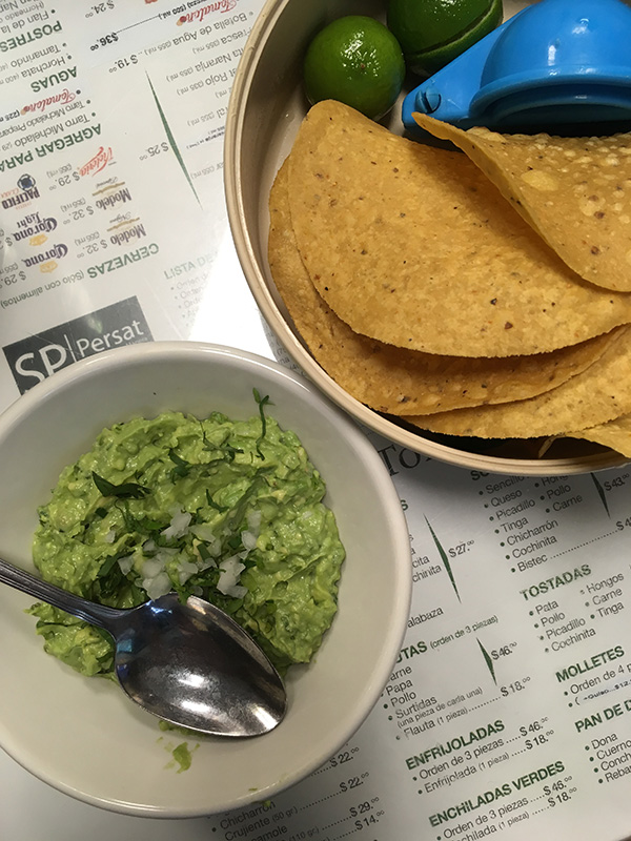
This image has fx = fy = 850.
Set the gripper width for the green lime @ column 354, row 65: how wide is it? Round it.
0.04 meters
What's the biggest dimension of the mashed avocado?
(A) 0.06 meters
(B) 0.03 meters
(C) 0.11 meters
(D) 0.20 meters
C
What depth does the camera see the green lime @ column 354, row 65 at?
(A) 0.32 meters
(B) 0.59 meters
A
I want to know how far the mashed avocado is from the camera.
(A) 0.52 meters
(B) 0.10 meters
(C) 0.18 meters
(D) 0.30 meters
D
